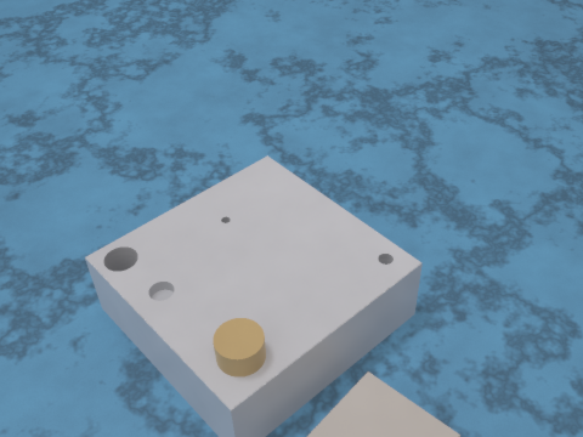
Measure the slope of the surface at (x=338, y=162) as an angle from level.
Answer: 0°
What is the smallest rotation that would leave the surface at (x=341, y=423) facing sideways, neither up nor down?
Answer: 90°
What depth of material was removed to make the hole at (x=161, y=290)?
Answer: 0.007 m
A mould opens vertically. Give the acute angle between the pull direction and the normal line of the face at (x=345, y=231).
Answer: 0°
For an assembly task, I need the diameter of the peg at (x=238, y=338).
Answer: 0.027 m
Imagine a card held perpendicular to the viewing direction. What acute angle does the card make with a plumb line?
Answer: 43°
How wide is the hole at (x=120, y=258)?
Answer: 0.021 m
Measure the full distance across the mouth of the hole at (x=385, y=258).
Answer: 0.009 m
